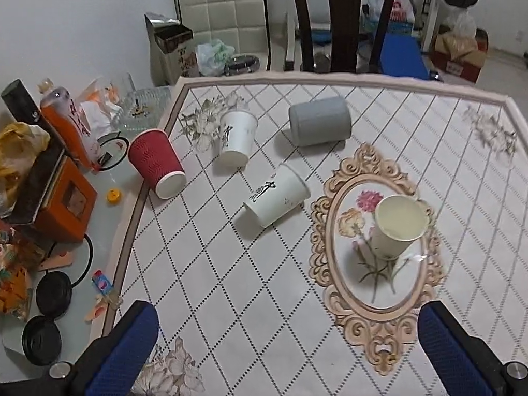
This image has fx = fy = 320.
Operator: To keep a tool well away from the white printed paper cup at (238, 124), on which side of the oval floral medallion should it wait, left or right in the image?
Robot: Right
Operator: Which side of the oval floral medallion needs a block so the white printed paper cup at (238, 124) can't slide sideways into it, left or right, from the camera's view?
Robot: Left
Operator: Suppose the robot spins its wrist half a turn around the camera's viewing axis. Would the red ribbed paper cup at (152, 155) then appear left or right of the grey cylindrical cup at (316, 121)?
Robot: Right
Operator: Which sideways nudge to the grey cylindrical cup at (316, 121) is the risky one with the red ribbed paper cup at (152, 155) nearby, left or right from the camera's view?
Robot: Left
